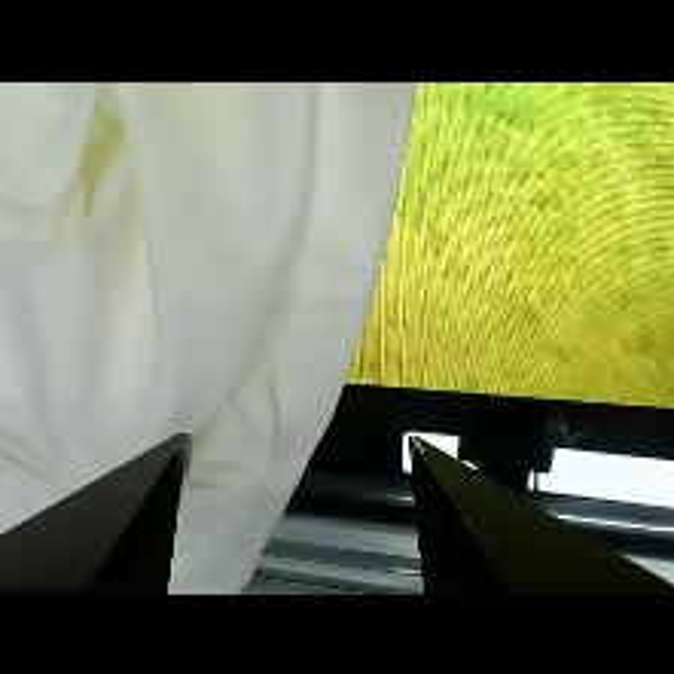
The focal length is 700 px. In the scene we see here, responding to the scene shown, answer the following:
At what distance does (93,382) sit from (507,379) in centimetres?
17.5

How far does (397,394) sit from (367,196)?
0.251ft

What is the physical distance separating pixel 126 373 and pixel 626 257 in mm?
199

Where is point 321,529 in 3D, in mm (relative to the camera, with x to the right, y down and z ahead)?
(-6, 83, 298)

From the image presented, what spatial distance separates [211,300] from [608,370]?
0.148m

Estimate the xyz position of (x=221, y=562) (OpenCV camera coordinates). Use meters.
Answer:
(-0.052, 0.101, 0.304)

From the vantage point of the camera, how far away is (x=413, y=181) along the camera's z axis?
0.799 ft

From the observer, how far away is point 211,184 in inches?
10.29

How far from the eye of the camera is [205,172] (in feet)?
0.855

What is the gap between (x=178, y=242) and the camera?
0.271m

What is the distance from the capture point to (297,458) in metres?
0.290

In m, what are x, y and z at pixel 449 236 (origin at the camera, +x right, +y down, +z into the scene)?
(0.039, -0.035, 0.248)

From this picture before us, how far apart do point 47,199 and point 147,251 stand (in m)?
0.046

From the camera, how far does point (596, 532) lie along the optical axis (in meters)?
0.274

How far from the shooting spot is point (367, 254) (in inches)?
10.04

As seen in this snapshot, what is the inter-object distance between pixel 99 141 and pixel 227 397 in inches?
4.34

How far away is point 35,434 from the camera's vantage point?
31.5 centimetres

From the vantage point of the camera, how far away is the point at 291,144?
245mm
